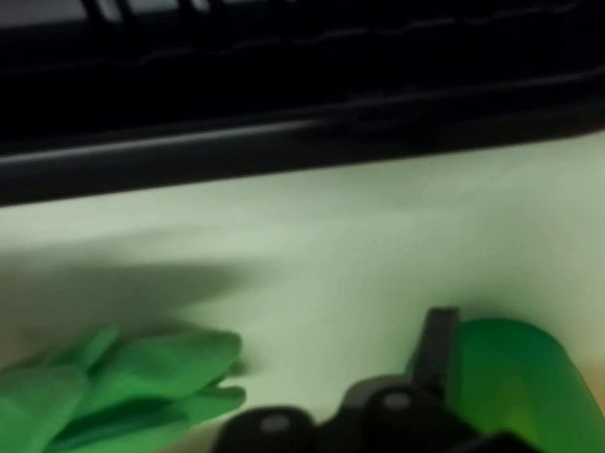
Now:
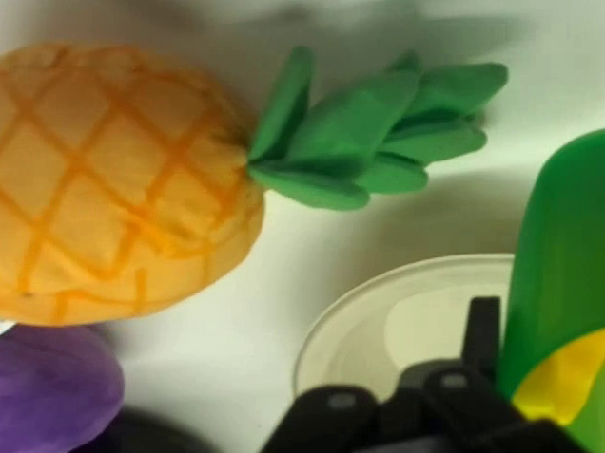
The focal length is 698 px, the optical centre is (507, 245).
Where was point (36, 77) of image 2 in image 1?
out of view
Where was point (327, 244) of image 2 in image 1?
out of view
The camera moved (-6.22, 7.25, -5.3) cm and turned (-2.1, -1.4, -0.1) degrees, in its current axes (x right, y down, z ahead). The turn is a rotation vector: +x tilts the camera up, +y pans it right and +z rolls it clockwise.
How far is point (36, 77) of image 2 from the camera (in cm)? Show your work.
In image 1: out of view, so can't triangulate
Estimated depth ≈ 18.8 cm
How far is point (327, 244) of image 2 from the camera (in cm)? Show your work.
In image 1: out of view, so can't triangulate
Estimated depth ≈ 28.5 cm
